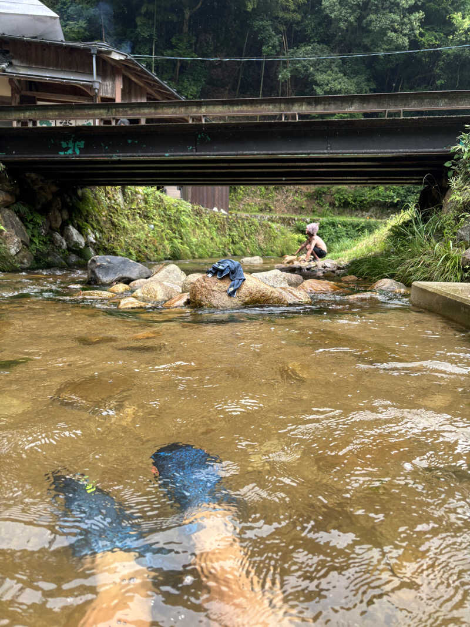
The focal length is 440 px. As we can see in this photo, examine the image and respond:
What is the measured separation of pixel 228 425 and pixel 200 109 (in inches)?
333

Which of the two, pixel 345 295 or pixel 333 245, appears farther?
pixel 333 245

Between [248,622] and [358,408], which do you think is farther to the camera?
[358,408]

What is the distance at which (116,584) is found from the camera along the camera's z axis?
4.07 ft

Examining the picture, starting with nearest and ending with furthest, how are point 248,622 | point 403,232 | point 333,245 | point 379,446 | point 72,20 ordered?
point 248,622 → point 379,446 → point 403,232 → point 333,245 → point 72,20

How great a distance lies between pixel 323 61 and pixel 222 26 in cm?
1107

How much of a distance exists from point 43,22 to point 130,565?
18.7 meters

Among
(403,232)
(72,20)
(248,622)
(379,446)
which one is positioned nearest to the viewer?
(248,622)

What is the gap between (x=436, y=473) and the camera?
5.93 feet

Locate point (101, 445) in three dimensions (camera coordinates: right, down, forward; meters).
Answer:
(-0.62, 0.61, 2.05)

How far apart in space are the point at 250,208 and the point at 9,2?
2171 centimetres

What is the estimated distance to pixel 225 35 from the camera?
40031 mm

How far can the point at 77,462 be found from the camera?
188 centimetres

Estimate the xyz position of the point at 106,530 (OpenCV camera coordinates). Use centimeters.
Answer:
(-43, 72, 146)

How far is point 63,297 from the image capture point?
7160 millimetres

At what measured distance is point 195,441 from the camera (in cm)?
212

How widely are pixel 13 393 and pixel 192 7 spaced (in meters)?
45.0

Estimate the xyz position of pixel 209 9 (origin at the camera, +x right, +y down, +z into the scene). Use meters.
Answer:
(-2.29, -27.26, 39.28)

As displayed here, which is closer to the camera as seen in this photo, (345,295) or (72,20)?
(345,295)

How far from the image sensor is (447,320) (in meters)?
5.32

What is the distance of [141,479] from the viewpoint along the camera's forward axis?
1.76 m

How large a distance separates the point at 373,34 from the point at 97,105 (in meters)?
32.4

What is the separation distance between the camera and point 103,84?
55.4 ft
